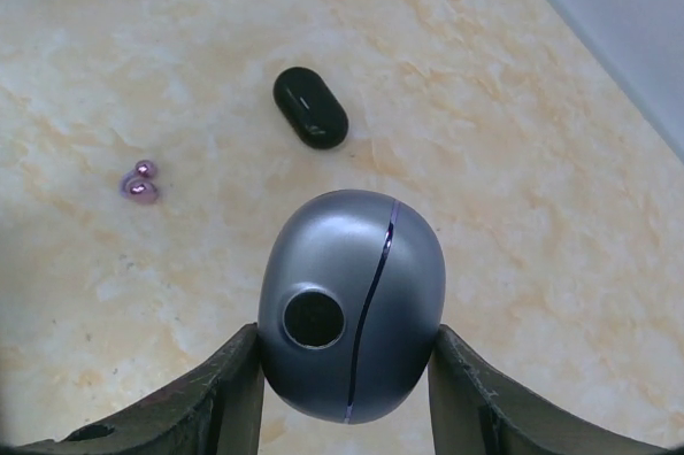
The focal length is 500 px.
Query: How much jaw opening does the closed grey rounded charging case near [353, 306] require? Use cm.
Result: 4.6 cm
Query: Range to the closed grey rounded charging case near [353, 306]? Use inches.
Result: 4.8 in
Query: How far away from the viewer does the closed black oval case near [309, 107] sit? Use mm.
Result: 354 mm
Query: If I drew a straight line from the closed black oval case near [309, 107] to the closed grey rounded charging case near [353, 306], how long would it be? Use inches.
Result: 10.5 in
